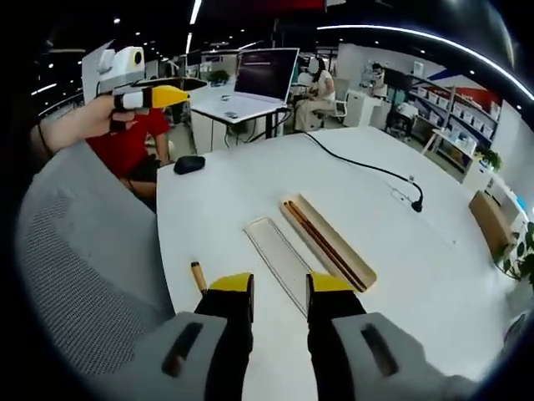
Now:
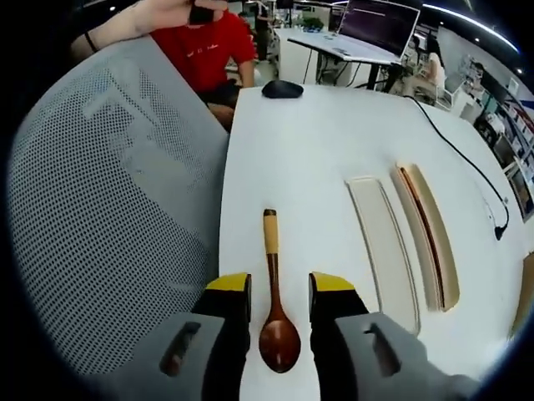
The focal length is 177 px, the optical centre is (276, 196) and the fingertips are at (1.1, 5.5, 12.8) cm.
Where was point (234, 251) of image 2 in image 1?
[177, 299]
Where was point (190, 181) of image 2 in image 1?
[133, 257]
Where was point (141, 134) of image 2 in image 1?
[87, 227]
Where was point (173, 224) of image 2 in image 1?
[124, 293]
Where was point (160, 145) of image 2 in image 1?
[103, 233]
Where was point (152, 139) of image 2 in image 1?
[96, 229]
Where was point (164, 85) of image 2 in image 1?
[98, 181]
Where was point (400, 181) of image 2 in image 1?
[287, 212]
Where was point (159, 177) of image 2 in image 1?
[109, 257]
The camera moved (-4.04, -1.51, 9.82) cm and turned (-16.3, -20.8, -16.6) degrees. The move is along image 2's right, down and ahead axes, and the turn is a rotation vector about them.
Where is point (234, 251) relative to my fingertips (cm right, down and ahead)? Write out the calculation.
In image 1: (177, 299)
Lens distortion: too large to triangulate
Estimated depth ≈ 18.9 cm
Right of the camera ≈ -4.7 cm
Down from the camera ≈ 6.3 cm
Offset = (right, down, depth) − fingertips = (-4.7, 6.3, 18.9) − (1.1, 5.5, 12.8) = (-5.8, 0.8, 6.1) cm
Between the fingers? no
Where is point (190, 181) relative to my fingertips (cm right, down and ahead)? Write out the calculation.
In image 1: (133, 257)
Lens distortion: too large to triangulate
Estimated depth ≈ 20.8 cm
Right of the camera ≈ -11.0 cm
Down from the camera ≈ -1.9 cm
Offset = (right, down, depth) − fingertips = (-11.0, -1.9, 20.8) − (1.1, 5.5, 12.8) = (-12.1, -7.4, 8.0) cm
Between the fingers? no
